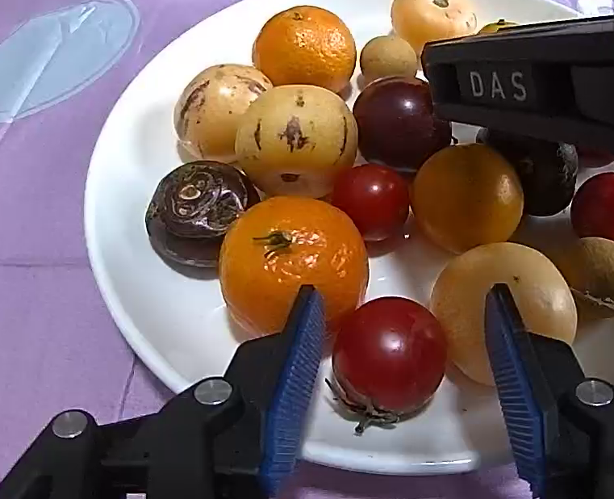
nearest pick (the spot at (x=246, y=81), the red tomato at pixel (x=390, y=357))	red tomato at pixel (x=390, y=357)
nearest pick (the spot at (x=503, y=455), the white plate at pixel (x=137, y=318))	spot at (x=503, y=455)
nearest pick (the spot at (x=316, y=253), the spot at (x=269, y=467))	spot at (x=269, y=467)
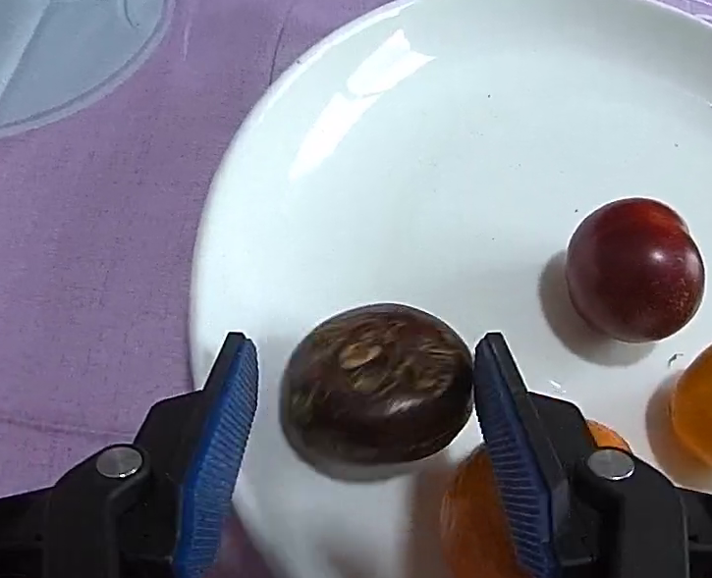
nearest pick (the dark plum at pixel (x=635, y=269), the dark brown fruit at pixel (x=378, y=394))	dark brown fruit
nearest pick (the white plate at pixel (x=462, y=78), the spot at (x=573, y=413))	spot at (x=573, y=413)
nearest pick (the spot at (x=262, y=45), the spot at (x=454, y=58))	spot at (x=454, y=58)
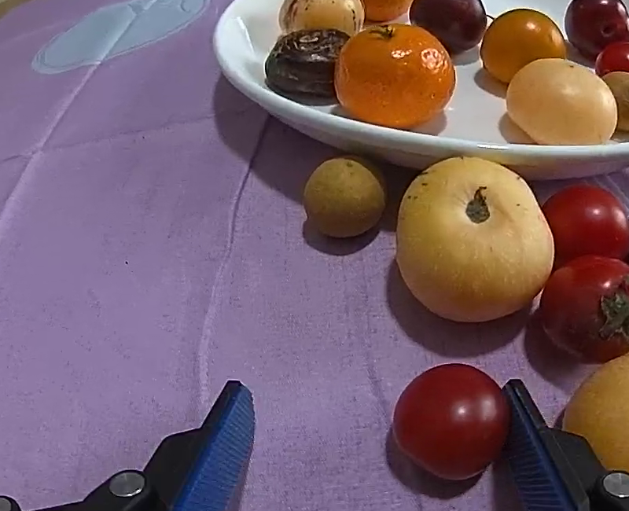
nearest pick (the yellow apple at pixel (x=474, y=250), the spot at (x=532, y=497))	spot at (x=532, y=497)
nearest pick (the small brown fruit at pixel (x=344, y=207), the spot at (x=231, y=483))	spot at (x=231, y=483)
nearest pick (the small red tomato at pixel (x=452, y=420), the spot at (x=380, y=35))	small red tomato at pixel (x=452, y=420)
